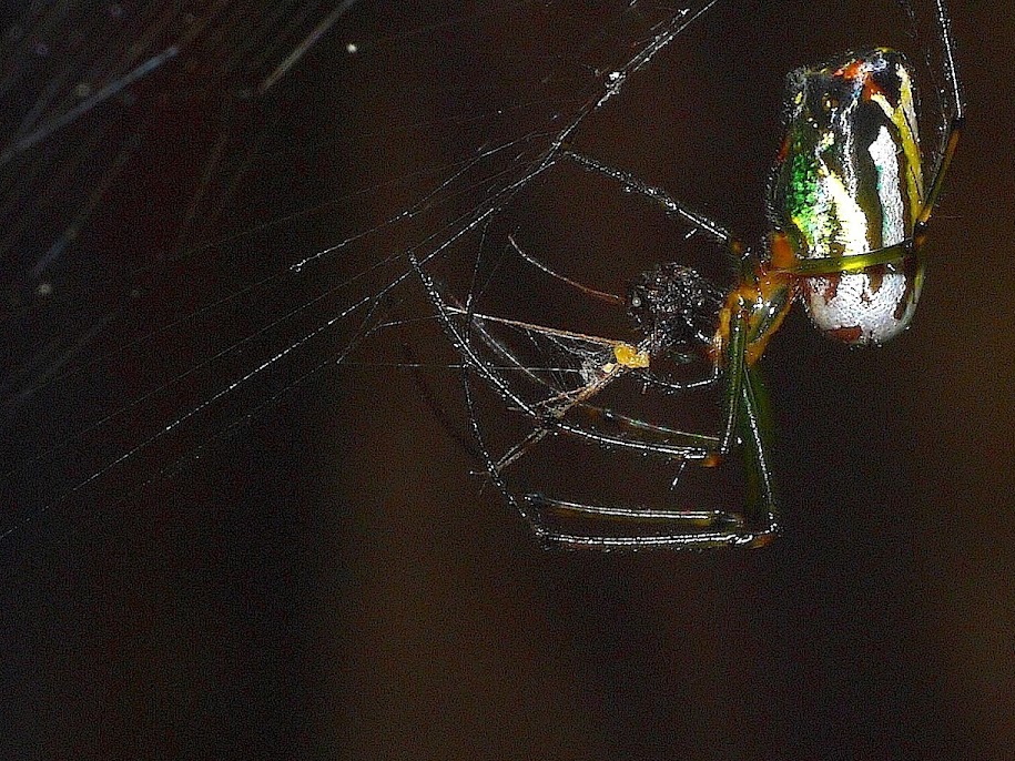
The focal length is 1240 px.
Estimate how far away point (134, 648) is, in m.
0.043
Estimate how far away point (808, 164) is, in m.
0.026
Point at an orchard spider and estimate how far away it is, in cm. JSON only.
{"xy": [729, 327], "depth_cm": 2.9}
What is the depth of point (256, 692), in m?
0.044
